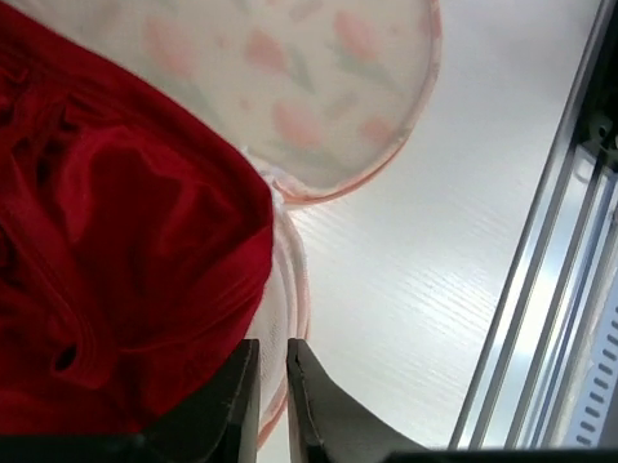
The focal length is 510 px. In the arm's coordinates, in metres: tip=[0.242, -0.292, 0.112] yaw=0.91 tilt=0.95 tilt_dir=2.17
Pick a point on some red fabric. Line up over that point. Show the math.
Red fabric: pixel (65, 236)
Spot straight below the gripper: (192, 332)
Offset right in the picture: about -0.056 m
Offset up in the picture: about 0.038 m
Picture right, in the arm's axes = (cos(yaw), sin(yaw)) = (cos(0.91), sin(0.91)) = (0.614, 0.790)
Picture up, in the arm's axes = (-sin(yaw), cos(yaw)) = (-0.790, 0.614)
Move = offset right * picture right + offset up * picture up = -0.056 * (0.614, 0.790) + 0.038 * (-0.790, 0.614) = (-0.064, -0.021) m
Goal = tip + move = (0.242, -0.292) + (-0.064, -0.021) = (0.178, -0.313) m
Length of the move = sqrt((-0.064)^2 + (-0.021)^2) = 0.067 m
Lined up already (within 0.02 m)? 0.067 >= 0.02, so no
